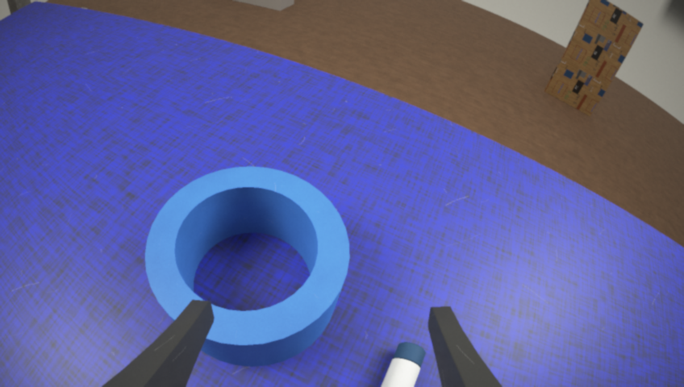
* **camera proximity pixel (431, 236) vs pixel (648, 197):** Pixel (431, 236).
* **depth at pixel (516, 102):** 218 centimeters.
* **camera proximity pixel (531, 163) vs pixel (155, 176):** Pixel (155, 176).
* **pixel (417, 341) range from camera:** 20 centimeters.
